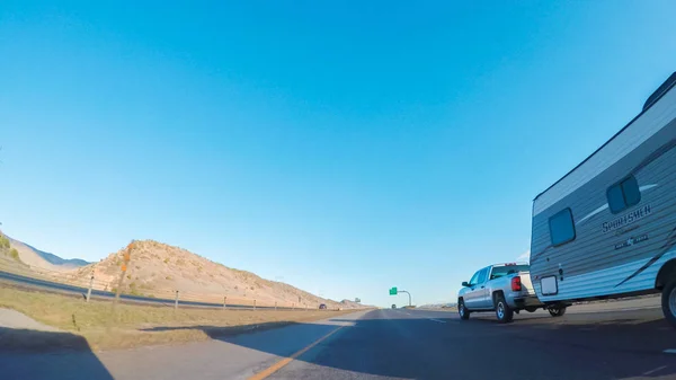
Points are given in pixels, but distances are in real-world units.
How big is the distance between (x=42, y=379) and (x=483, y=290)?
15.1 metres

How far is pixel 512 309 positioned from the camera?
14.6 m

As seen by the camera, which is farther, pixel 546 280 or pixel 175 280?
pixel 175 280

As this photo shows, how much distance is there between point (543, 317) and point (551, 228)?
20.5ft

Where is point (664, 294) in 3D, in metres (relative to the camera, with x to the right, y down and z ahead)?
(6.11, 1.96, 7.78)

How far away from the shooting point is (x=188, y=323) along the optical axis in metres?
16.3

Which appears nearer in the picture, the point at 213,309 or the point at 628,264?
the point at 628,264

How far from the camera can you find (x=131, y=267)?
59.4 meters

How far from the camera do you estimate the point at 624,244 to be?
9156 millimetres

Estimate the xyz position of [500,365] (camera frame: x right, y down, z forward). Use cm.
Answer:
(258, 278, 657)

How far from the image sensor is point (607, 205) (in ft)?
32.6

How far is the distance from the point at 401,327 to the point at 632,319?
838 cm

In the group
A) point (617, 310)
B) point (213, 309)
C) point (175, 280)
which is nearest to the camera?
point (617, 310)

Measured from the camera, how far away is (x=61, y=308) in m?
12.4

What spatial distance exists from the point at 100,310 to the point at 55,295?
4.60m

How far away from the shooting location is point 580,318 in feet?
46.2

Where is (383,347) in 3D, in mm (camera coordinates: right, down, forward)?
(1110, 3836, 10102)

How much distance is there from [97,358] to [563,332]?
1030 cm

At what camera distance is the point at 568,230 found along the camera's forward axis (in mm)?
11719

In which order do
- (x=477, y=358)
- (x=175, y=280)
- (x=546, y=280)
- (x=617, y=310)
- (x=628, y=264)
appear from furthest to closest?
(x=175, y=280) → (x=617, y=310) → (x=546, y=280) → (x=628, y=264) → (x=477, y=358)

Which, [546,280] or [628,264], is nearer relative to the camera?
[628,264]

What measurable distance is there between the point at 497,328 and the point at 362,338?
434 centimetres

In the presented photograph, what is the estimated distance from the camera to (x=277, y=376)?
251 inches
